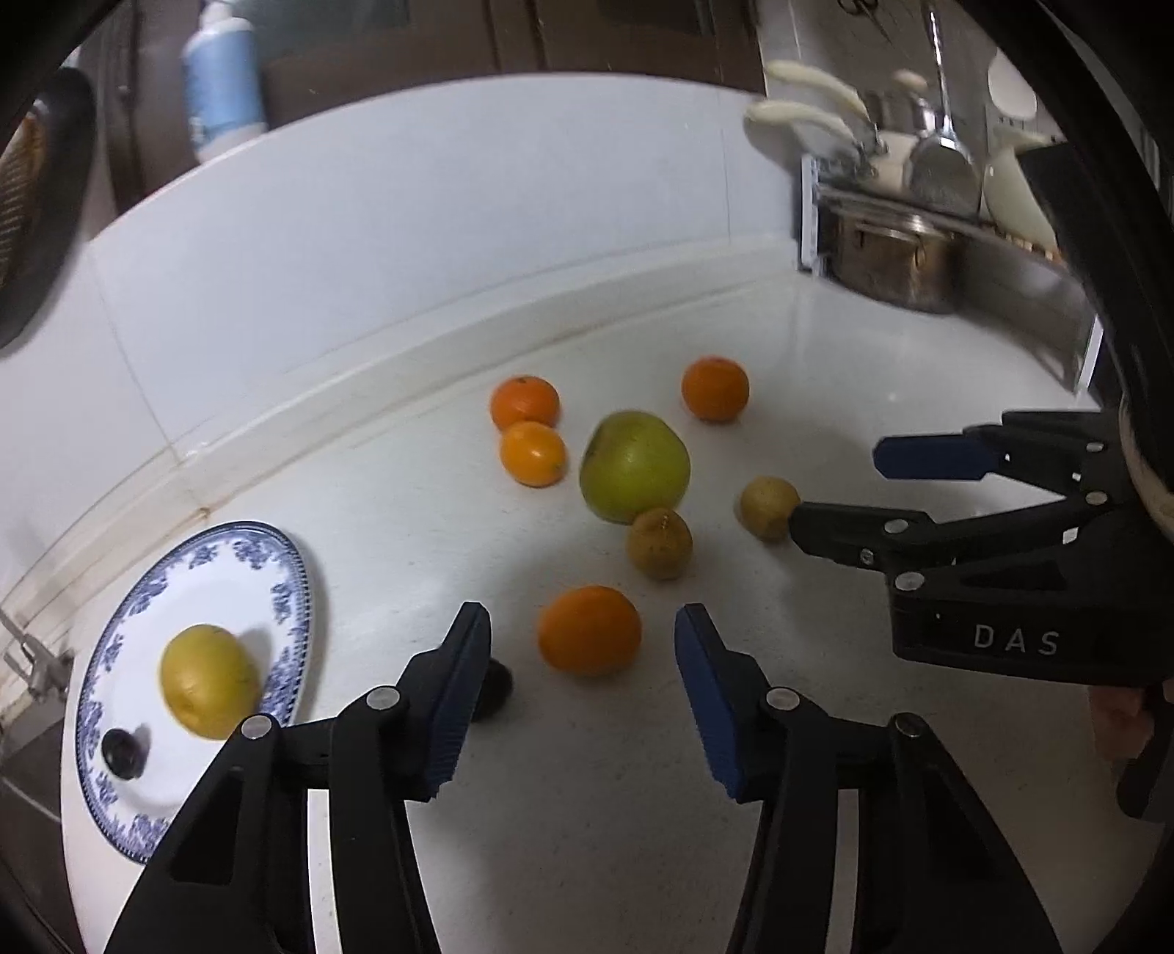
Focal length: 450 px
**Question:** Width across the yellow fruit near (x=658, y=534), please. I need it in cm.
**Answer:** 2.7

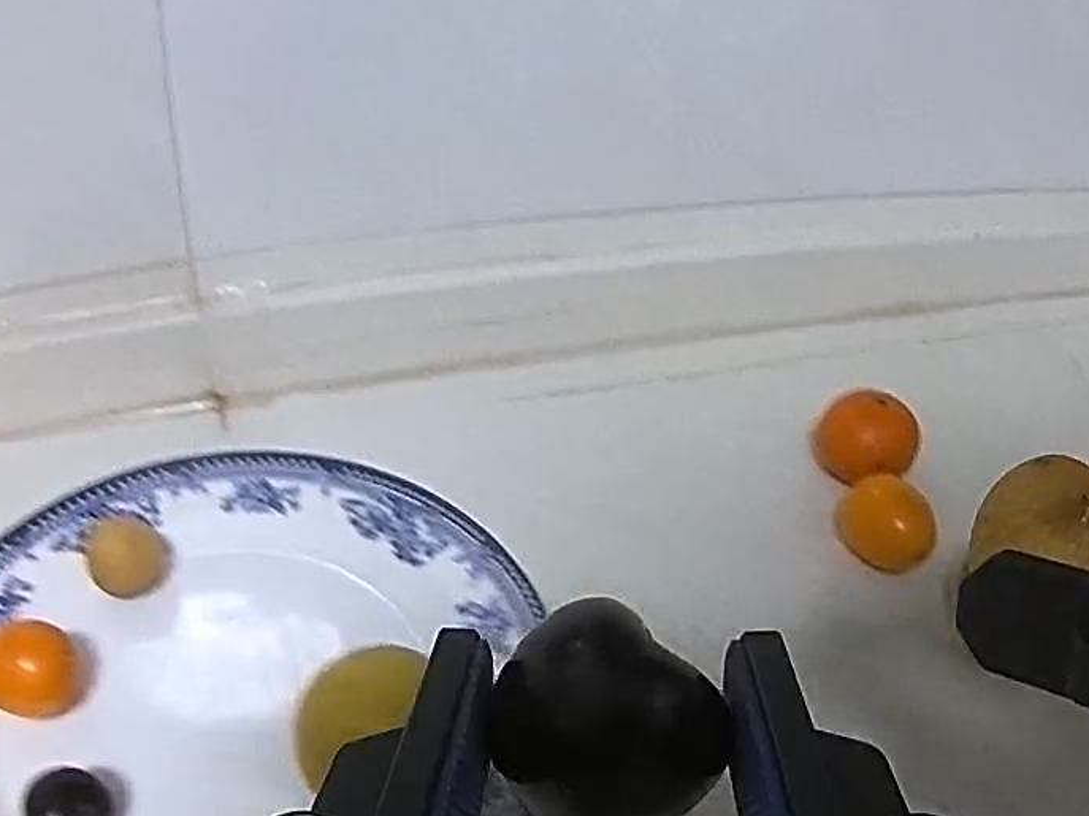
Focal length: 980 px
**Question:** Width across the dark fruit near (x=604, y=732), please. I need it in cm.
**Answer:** 2.8

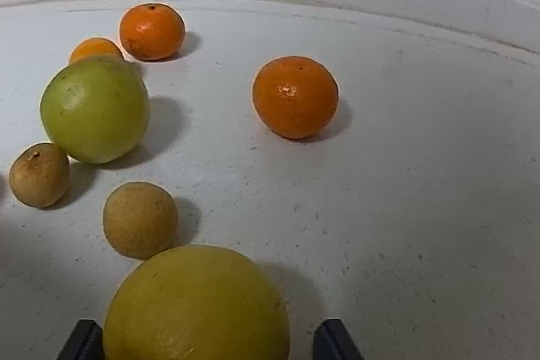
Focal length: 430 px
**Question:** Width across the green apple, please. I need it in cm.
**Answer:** 4.7

